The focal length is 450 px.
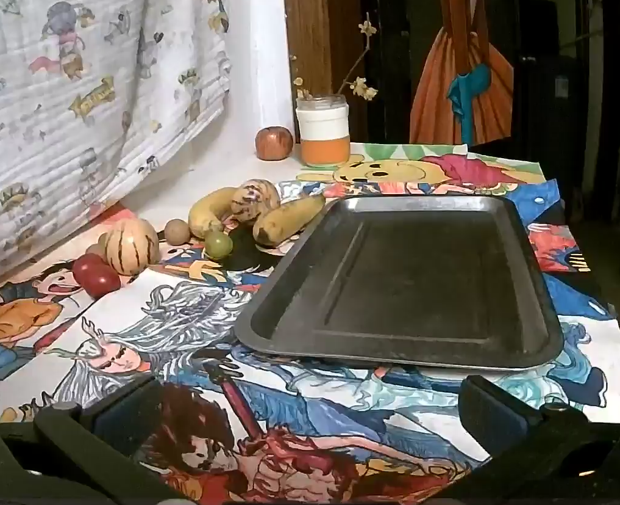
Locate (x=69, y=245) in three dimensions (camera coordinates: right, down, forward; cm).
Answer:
(-25.9, -1.0, 44.4)

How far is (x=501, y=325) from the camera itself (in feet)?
0.92

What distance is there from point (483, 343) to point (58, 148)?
41.5 cm

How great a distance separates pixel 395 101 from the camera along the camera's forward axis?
100.9 cm

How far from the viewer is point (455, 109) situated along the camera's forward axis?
116.5 centimetres

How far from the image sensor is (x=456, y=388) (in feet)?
0.77

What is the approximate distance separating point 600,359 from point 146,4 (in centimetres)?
60.3

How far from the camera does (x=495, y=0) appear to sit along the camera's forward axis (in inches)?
46.43

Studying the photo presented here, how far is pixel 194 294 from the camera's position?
34.5cm

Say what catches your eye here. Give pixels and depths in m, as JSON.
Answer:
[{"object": "dark doorway", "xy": [580, 32], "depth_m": 1.945}, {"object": "dark metal tray", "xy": [403, 276], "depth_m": 0.357}, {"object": "orange-and-white jar", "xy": [322, 131], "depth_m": 0.690}, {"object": "apple", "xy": [274, 143], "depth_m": 0.760}]

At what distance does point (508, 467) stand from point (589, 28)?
267.5cm

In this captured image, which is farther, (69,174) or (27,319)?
(69,174)

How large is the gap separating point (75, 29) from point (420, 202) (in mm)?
417

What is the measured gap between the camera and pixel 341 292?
1.118ft

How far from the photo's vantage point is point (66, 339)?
28.8 centimetres

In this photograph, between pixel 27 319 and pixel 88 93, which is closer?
pixel 27 319

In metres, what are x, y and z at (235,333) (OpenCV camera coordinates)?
(-0.047, 0.050, 0.278)
